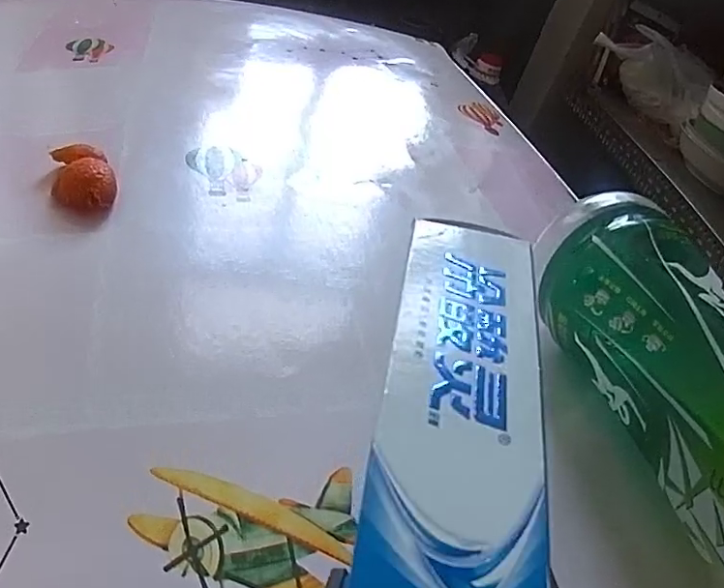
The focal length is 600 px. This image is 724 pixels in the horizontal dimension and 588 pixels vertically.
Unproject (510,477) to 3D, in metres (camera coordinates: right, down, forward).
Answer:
(0.029, 0.036, 0.111)

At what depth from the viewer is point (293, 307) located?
22.6cm

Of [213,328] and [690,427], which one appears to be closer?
[690,427]

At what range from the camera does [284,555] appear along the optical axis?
150 millimetres

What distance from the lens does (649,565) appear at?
0.171 m

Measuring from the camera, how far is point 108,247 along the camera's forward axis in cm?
23.1

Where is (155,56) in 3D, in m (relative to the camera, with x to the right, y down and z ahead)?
(-0.150, -0.180, 0.393)

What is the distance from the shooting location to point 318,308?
22.9 cm

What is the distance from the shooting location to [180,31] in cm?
44.0

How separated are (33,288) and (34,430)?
0.067 meters

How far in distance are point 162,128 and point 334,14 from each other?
125.5 centimetres

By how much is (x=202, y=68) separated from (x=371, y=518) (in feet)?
1.206

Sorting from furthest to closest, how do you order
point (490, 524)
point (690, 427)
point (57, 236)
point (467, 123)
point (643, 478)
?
point (467, 123) > point (57, 236) > point (643, 478) > point (690, 427) > point (490, 524)

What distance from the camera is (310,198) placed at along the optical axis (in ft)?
0.941

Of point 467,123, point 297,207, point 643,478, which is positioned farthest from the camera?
point 467,123

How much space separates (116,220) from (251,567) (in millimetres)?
165

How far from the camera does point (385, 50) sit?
495 millimetres

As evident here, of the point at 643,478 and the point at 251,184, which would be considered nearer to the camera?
the point at 643,478

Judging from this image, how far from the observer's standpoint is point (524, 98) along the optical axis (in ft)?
3.742

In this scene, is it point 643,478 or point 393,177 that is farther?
point 393,177

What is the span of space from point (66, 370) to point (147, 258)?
0.207 ft

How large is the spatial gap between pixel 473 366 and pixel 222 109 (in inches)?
10.56

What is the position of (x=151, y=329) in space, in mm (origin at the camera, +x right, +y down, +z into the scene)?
(-75, 10, 203)
